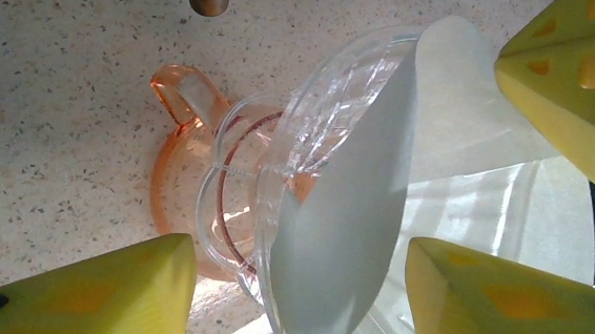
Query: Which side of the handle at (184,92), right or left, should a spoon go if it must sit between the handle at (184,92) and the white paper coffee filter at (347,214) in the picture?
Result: right
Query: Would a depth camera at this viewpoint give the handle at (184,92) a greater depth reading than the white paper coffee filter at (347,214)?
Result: yes
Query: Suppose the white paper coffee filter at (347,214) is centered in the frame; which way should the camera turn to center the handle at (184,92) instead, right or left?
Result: left
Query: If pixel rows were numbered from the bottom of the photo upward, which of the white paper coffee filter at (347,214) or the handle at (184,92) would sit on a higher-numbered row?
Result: the handle
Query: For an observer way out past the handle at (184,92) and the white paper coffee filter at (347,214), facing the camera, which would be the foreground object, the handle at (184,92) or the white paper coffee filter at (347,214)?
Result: the handle
